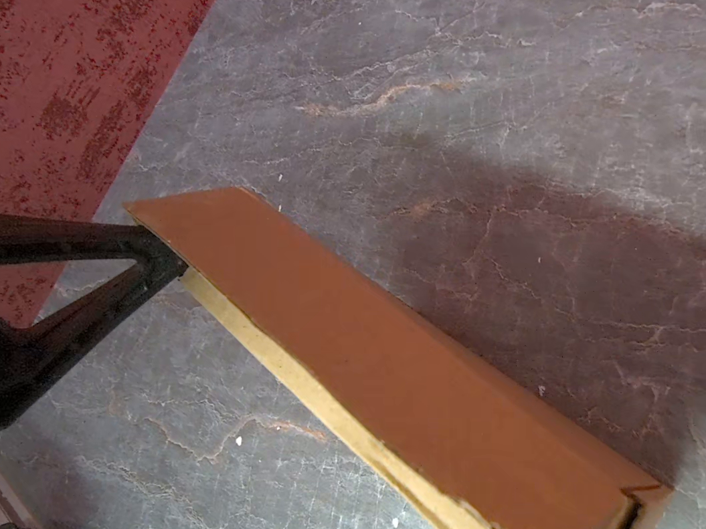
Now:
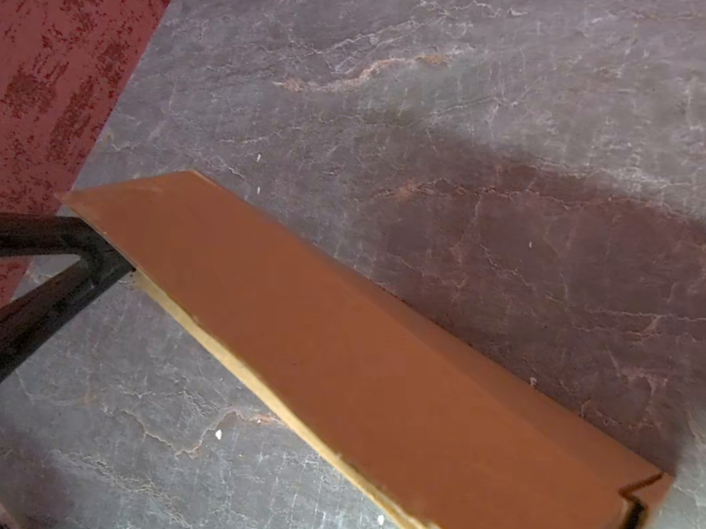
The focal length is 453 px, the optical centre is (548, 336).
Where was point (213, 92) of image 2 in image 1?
[237, 116]
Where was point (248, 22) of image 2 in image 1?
[271, 50]
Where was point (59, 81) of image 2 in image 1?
[91, 106]
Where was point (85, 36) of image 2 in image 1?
[117, 63]
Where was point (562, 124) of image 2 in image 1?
[569, 146]
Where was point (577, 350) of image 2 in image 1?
[584, 360]
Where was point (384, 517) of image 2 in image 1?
[400, 518]
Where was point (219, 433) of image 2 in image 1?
[240, 440]
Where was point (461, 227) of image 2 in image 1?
[473, 244]
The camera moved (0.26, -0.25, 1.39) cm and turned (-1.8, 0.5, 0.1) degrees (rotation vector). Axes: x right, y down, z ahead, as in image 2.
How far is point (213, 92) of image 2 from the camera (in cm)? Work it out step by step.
In image 1: (237, 116)
Lens distortion: small, but non-square pixels can throw off triangulation
Estimated depth ≈ 41.4 cm
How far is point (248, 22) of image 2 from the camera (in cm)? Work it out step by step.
In image 1: (271, 50)
Lens distortion: small, but non-square pixels can throw off triangulation
Estimated depth ≈ 42.0 cm
